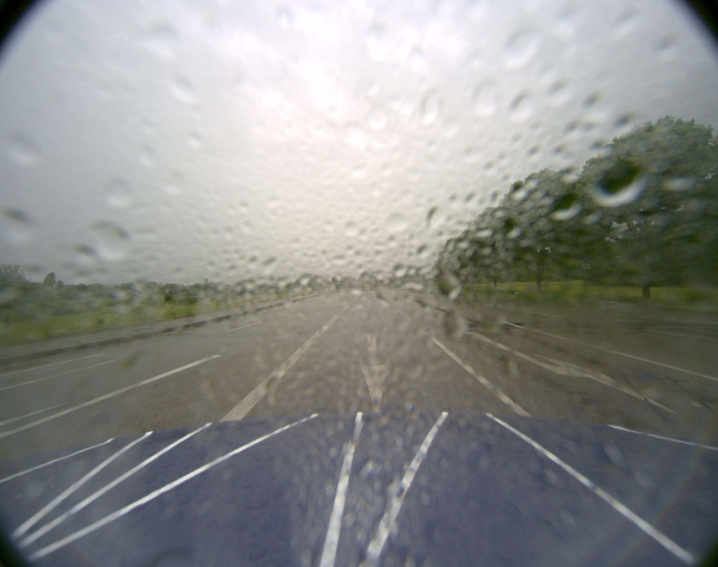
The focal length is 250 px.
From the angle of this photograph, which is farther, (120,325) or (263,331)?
(120,325)

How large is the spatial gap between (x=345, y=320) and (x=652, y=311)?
15158 mm

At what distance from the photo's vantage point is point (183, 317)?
1417cm

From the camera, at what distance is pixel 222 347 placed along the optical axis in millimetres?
7609

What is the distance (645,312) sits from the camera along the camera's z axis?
12182 mm

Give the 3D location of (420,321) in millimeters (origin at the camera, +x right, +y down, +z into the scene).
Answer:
(2562, 1505, 10828)

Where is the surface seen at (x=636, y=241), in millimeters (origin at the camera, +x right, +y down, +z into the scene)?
(17854, -2899, 16296)

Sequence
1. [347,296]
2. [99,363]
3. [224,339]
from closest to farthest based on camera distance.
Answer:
[99,363], [224,339], [347,296]

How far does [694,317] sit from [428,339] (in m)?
12.4

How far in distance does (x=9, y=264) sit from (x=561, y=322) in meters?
50.6

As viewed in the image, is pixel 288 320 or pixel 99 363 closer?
pixel 99 363

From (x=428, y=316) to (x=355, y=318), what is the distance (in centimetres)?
368

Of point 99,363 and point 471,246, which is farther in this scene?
point 471,246

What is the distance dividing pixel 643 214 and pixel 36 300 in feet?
189

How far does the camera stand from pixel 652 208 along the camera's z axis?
46.0 feet

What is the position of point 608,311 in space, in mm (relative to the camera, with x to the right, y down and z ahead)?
(13058, 1325, 13241)

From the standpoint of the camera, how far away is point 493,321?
1022 cm

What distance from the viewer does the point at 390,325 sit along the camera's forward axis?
10.1 meters

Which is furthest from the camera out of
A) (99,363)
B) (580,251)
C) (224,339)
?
(580,251)

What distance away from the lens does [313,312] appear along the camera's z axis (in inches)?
652

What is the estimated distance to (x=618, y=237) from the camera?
1775 cm

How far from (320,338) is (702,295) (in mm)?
36378

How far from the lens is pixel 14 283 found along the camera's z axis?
28645mm
